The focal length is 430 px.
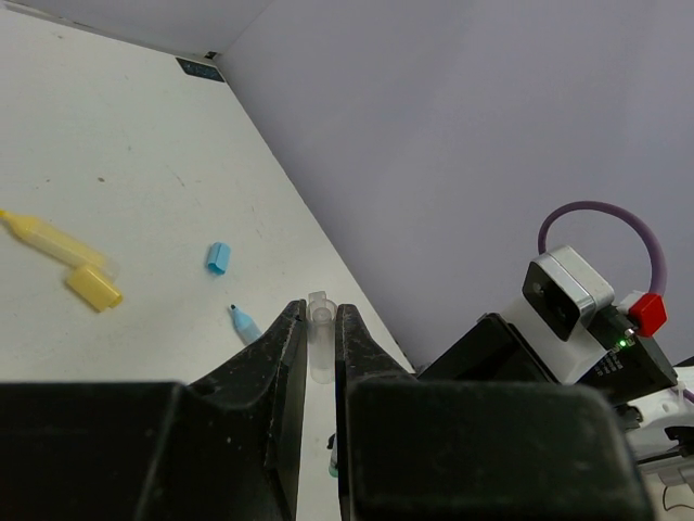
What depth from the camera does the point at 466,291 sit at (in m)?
0.787

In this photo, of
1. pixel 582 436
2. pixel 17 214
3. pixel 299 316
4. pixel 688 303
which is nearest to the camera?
pixel 582 436

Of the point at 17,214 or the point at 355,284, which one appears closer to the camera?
the point at 17,214

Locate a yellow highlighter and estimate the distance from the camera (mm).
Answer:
(49,241), 355 mm

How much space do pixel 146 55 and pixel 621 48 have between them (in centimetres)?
69.8

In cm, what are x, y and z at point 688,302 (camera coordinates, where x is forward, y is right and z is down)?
(66.4, 55.0, 5.9)

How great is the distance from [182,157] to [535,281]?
0.485 metres

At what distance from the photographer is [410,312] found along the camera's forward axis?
0.835m

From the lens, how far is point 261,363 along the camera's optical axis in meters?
0.090

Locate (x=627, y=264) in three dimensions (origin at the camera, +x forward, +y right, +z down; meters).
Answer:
(0.678, 0.464, 0.000)

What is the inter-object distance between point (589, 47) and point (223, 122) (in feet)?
1.895

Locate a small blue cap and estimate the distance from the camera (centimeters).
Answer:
[217, 256], 50.8 centimeters

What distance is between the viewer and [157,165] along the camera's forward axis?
52.4 centimetres

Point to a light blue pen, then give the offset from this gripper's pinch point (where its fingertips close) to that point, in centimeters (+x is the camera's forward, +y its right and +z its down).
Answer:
(245, 321), offset (34.5, -10.3, 5.0)

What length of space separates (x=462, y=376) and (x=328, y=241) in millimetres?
548

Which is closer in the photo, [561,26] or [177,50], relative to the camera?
[561,26]

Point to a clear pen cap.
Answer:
(320,339)

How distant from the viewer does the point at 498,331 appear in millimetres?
258

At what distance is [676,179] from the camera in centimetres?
63.0

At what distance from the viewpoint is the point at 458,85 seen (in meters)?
0.707

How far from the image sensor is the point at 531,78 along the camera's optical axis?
667 mm
